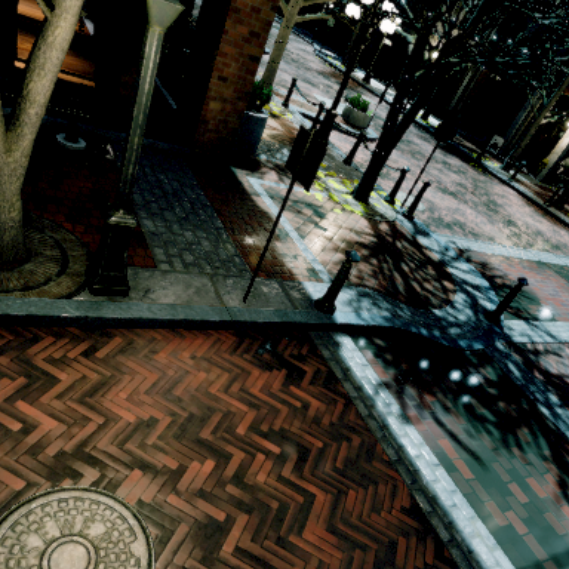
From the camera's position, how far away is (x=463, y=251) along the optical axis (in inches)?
431

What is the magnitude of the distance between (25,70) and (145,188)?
311cm

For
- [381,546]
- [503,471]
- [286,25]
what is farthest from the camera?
[286,25]

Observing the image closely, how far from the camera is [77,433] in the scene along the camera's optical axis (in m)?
3.51

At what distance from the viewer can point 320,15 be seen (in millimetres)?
13990

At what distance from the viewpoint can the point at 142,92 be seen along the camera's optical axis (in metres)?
3.94

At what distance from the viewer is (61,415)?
3585mm

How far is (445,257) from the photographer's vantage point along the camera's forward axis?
33.0ft

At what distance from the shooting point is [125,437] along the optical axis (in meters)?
3.64

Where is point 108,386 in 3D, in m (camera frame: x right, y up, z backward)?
(-1.54, -0.89, -4.01)

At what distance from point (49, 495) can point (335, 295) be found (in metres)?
3.96

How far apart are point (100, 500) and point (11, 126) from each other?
317cm

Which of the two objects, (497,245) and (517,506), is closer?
(517,506)

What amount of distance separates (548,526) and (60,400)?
4836 millimetres

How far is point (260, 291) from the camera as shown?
19.6 ft

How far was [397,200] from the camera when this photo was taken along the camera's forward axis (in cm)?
1168

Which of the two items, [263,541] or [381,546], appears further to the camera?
[381,546]

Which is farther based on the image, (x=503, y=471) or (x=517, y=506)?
(x=503, y=471)

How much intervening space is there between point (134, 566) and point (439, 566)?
2495mm

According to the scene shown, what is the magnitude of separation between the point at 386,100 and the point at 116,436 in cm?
2631

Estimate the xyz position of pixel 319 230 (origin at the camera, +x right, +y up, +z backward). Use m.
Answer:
(0.58, 0.89, -8.38)

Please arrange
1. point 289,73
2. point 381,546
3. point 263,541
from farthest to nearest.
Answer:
point 289,73
point 381,546
point 263,541

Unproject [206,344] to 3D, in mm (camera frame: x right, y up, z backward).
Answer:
(-835, -652, -4960)
